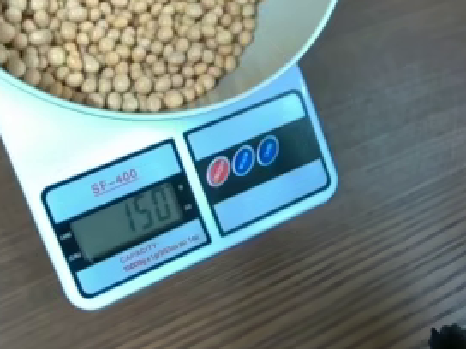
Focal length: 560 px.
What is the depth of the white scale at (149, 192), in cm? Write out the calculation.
True size ≈ 15.0 cm
Edges: (23, 189), (302, 78)
Apparent size = √((302 - 23)² + (189 - 78)²) = 300 px
Depth = focal length × true size / apparent size = 560 × 15.0 / 300 = 28.0 cm
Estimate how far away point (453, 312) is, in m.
0.322
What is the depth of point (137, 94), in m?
0.221
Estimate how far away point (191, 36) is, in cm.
23.5
